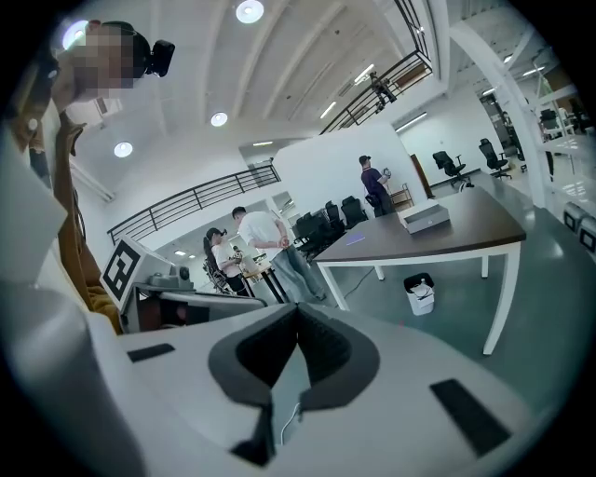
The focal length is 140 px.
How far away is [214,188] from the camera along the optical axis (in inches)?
165.02

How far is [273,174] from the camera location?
549.0cm

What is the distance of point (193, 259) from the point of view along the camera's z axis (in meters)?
5.488

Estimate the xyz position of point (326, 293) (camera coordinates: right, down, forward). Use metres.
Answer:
(0.420, 0.843, 1.964)

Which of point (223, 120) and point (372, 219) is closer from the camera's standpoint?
point (372, 219)

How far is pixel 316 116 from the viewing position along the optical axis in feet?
22.725

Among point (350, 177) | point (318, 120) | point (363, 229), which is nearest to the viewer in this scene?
point (363, 229)

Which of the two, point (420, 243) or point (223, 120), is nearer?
point (420, 243)

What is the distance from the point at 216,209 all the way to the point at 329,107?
7.731m

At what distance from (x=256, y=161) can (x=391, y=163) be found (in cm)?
572.8

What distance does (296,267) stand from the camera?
6.094 feet

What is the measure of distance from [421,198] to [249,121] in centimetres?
702.8

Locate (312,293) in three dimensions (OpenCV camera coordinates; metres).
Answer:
(0.208, 0.817, 1.920)

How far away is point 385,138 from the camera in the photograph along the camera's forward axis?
231.3 cm

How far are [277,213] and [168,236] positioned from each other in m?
3.575

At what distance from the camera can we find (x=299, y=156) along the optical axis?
4182mm

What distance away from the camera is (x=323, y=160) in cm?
363.0

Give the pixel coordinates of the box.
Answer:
(424, 217)
